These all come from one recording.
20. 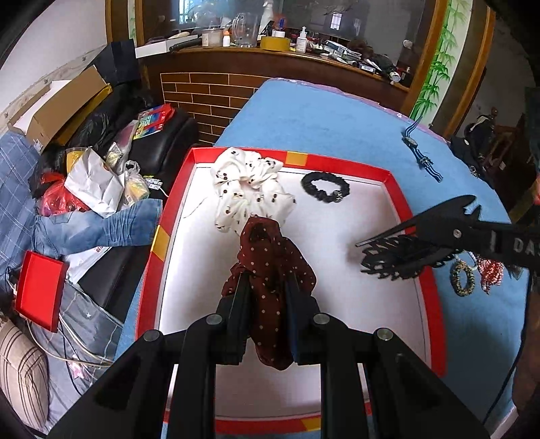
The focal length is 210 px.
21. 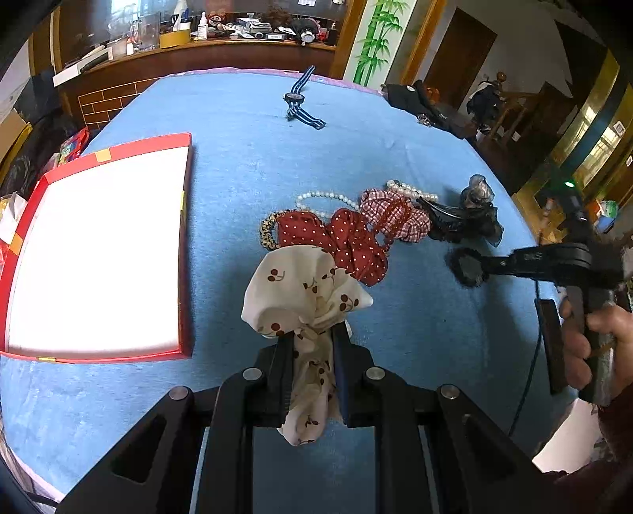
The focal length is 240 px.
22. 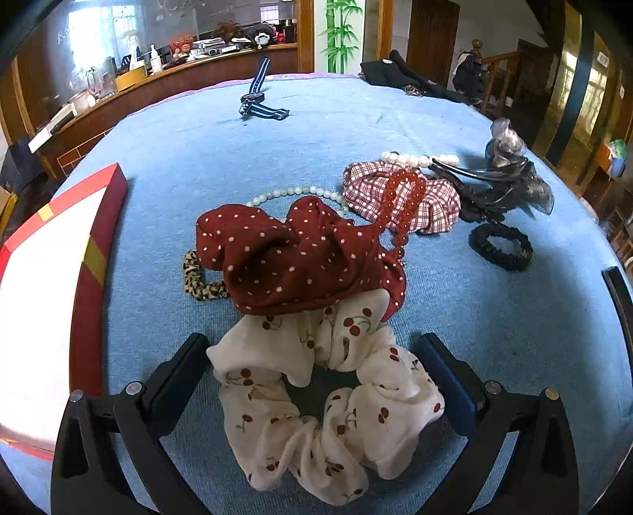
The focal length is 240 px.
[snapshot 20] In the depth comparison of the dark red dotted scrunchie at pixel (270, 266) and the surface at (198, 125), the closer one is the dark red dotted scrunchie at pixel (270, 266).
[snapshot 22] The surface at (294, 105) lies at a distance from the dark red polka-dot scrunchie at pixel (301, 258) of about 33.4 cm.
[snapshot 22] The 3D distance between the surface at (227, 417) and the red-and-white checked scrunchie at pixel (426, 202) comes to 15.6 cm.
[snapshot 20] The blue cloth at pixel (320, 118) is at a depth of 37.6 cm.
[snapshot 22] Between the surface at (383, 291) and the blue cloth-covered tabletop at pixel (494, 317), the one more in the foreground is the surface at (383, 291).
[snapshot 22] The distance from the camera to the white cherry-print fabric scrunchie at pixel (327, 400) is 8.3 cm.
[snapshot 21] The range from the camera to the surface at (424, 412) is 6.3 cm.
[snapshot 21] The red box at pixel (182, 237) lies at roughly 19.1 cm from the camera.
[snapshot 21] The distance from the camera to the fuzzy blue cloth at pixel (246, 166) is 27.6 cm.
